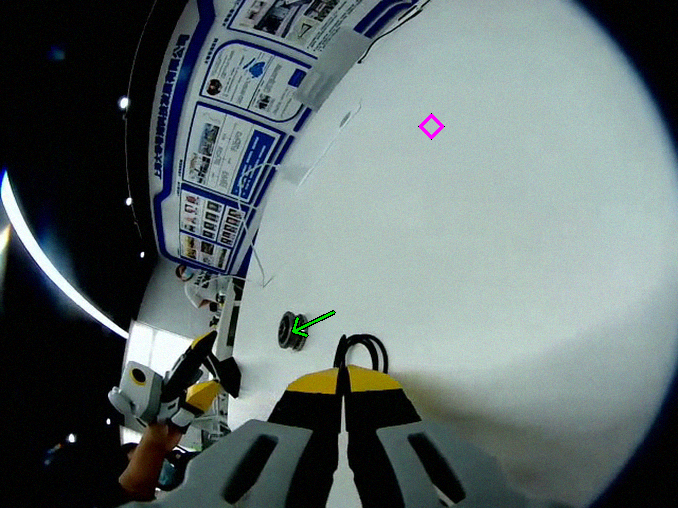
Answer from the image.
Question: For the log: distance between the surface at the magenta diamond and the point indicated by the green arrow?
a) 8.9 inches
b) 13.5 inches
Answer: a

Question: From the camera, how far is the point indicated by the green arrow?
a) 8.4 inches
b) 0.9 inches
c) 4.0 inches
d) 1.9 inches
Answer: a

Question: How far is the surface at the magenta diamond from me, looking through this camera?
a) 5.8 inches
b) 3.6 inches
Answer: a

